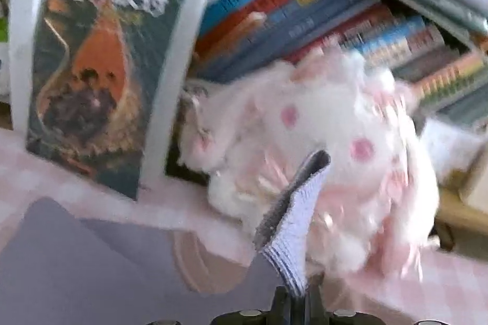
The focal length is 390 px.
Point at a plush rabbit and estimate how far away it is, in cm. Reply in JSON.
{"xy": [250, 133], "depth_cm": 32.8}
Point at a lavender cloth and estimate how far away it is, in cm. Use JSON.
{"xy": [69, 284], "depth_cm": 24.0}
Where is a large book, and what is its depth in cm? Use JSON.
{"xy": [124, 6], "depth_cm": 28.7}
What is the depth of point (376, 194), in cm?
30.9
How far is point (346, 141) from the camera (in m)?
0.295
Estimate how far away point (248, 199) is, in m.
0.337
